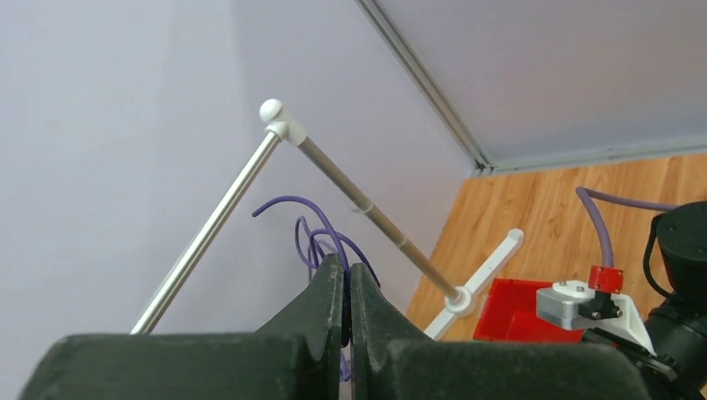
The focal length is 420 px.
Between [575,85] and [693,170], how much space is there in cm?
25.5

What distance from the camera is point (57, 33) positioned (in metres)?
0.545

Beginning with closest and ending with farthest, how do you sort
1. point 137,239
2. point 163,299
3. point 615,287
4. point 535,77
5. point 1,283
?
point 615,287, point 163,299, point 1,283, point 137,239, point 535,77

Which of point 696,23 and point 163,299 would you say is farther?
point 696,23

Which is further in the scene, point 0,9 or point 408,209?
point 408,209

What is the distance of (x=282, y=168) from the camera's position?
75.1 cm

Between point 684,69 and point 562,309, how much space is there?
64.8cm

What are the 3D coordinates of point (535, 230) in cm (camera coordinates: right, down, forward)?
(37.1, 6.3, 84.5)

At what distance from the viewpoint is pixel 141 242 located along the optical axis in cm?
59.3

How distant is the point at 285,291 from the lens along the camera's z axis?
0.738 m

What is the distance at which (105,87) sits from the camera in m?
0.577

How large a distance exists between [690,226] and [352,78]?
0.669 metres

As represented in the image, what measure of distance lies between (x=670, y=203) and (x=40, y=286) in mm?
956

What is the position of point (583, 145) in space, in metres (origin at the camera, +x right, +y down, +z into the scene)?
(0.516, -0.123, 0.940)

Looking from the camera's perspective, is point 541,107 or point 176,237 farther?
point 541,107

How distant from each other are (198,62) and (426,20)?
473mm

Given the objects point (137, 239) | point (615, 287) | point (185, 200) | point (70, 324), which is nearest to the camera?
point (615, 287)

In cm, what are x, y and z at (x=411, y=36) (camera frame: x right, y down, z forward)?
(12.6, -35.5, 91.6)

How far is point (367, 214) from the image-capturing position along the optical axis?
62.5 cm

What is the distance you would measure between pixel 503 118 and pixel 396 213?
34.1 cm

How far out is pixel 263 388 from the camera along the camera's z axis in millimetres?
32

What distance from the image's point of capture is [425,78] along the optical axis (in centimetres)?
97.7

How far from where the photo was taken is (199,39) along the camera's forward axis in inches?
26.29
